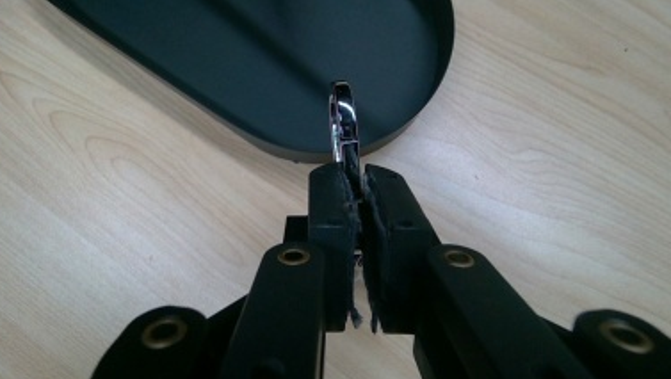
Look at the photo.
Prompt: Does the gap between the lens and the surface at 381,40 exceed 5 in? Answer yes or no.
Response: yes

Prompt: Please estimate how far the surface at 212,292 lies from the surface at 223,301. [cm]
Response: about 0.8 cm

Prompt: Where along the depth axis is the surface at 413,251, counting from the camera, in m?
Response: about 0.078 m

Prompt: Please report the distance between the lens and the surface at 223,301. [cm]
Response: about 22.1 cm

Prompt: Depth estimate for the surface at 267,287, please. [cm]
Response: about 6.4 cm

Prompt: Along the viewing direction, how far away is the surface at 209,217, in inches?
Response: about 9.0 in

